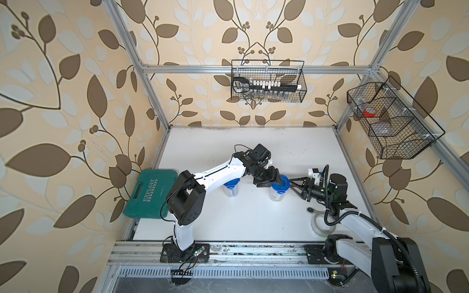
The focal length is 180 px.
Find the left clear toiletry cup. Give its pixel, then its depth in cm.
(230, 192), 87.6 cm
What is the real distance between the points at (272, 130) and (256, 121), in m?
0.128
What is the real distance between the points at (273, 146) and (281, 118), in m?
0.214
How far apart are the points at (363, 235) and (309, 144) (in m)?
0.677
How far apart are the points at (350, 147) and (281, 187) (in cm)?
65.6
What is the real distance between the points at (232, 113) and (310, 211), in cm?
72.7
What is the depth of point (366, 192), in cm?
97.7
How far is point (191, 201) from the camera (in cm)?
46.8
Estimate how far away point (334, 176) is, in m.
0.700
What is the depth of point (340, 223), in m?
0.618
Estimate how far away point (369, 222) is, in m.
0.526
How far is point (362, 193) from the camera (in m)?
0.953
